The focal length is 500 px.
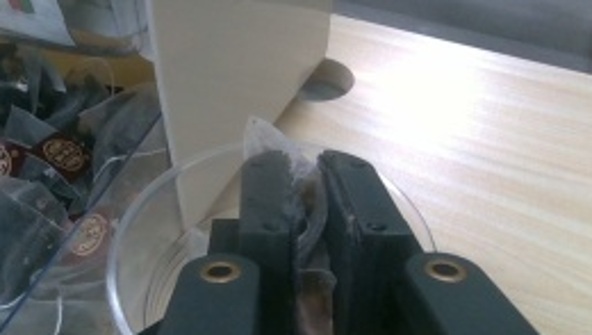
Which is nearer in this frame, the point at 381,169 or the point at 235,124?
the point at 235,124

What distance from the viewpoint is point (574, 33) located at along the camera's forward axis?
1687 mm

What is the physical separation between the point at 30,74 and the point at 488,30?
172.2 cm

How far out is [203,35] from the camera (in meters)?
0.157

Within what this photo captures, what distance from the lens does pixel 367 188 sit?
0.303 feet

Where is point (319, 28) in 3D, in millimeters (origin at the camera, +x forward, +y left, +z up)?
(276, -13, 77)

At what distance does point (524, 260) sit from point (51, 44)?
0.206m

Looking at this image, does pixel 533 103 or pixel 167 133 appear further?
pixel 533 103

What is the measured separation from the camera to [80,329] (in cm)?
15.0

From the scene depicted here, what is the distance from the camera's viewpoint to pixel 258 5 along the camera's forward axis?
0.625 ft

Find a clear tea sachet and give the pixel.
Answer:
(274,140)

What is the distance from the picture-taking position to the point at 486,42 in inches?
64.29

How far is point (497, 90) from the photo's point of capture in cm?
31.6

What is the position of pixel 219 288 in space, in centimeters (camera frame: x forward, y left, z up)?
(6.7, 1.0, -1.6)

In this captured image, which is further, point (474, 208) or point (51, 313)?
point (474, 208)

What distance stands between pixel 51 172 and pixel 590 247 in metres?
0.229

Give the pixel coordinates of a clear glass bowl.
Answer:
[151, 238]

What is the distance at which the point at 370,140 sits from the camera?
0.278 meters

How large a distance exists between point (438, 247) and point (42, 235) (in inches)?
6.43
